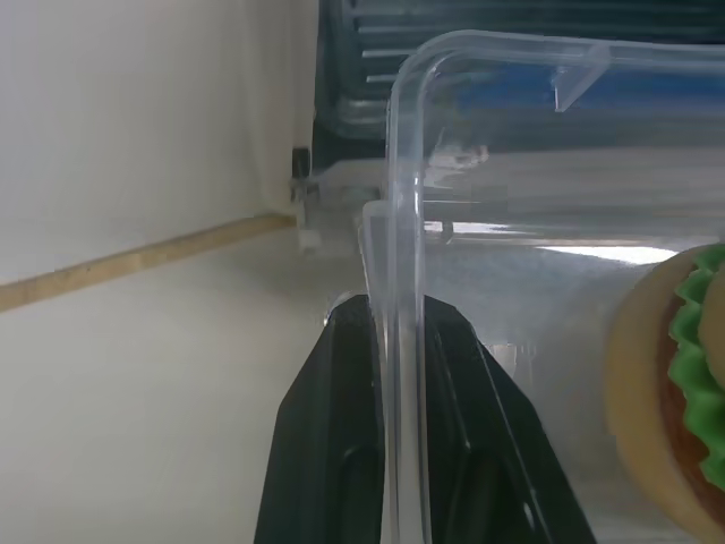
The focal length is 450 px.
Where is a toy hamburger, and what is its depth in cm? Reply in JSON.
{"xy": [665, 354], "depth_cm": 11.7}
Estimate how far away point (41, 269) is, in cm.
16.9
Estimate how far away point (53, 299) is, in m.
0.166
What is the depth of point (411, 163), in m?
0.093
